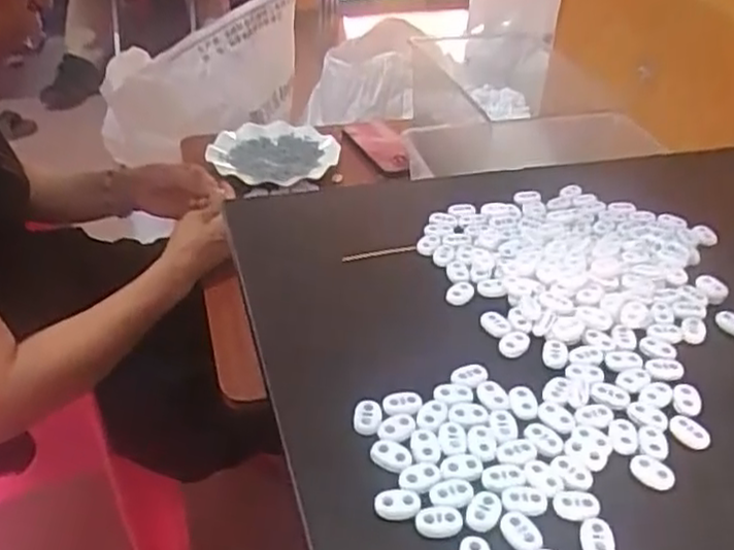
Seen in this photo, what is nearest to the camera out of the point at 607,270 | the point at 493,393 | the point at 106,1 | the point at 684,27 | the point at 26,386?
the point at 493,393

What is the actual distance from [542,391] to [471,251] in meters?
0.143

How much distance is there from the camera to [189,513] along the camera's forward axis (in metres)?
0.976

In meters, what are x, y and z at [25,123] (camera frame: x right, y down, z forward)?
(-1.217, -0.542, 2.648)

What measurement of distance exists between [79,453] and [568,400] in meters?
0.635

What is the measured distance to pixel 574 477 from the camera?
38.0cm

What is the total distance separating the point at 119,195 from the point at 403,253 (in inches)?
21.42

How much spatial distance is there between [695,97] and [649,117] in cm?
8.1

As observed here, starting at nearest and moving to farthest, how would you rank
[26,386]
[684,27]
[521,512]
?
[521,512] < [26,386] < [684,27]

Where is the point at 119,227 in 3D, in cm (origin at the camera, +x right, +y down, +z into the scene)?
(-37.0, -7.2, 111.0)

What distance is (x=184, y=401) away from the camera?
0.948 m

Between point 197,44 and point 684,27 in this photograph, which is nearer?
point 684,27

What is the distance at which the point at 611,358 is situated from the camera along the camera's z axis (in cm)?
45.4

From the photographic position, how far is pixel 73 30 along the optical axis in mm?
2658

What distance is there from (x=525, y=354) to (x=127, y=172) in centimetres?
67.1

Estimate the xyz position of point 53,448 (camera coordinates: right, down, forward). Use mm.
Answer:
(-359, 198, 849)

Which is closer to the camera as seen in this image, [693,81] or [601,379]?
[601,379]

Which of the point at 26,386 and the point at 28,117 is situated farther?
the point at 28,117

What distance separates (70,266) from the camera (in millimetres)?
1111

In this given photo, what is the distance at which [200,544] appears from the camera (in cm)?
98.9

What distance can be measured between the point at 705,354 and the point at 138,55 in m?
1.222

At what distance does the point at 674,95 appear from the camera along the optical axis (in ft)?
3.267

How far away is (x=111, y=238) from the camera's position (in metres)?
1.123
